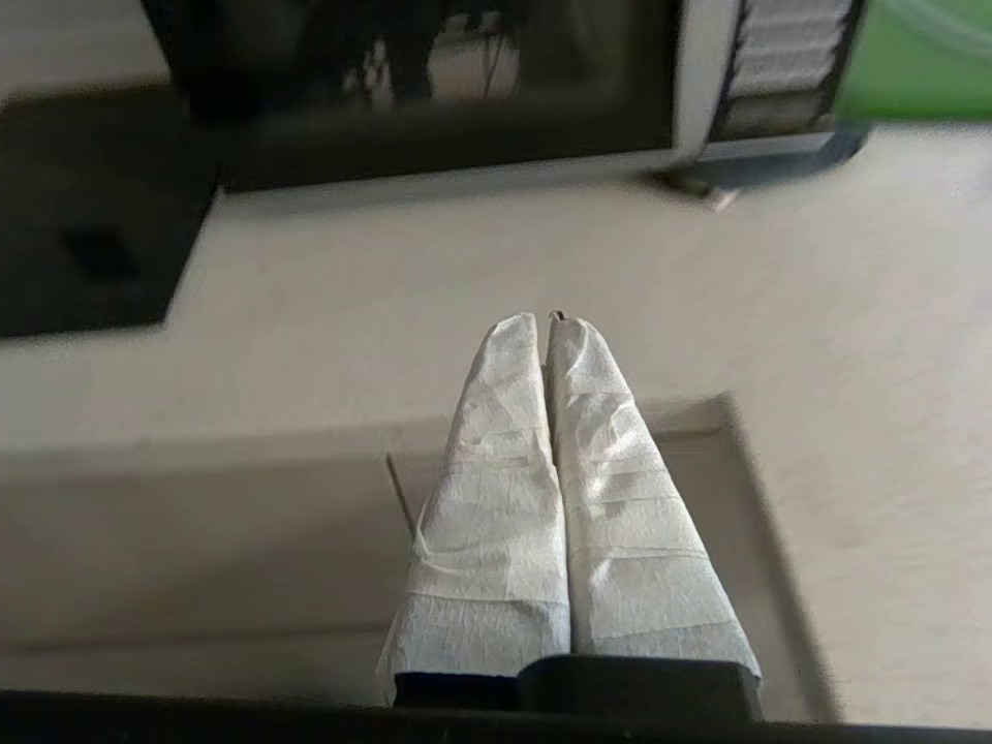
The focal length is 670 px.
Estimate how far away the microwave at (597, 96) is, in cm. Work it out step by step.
Actual size ≈ 49.0 cm
Opposite edges: (180, 96), (835, 96)
Apparent size = 835 - 180 = 655 px
Depth = focal length × actual size / apparent size = 670 × 49.0 / 655 = 50.1 cm
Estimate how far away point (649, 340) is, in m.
0.438
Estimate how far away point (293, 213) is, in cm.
56.7
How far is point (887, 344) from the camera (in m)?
0.419
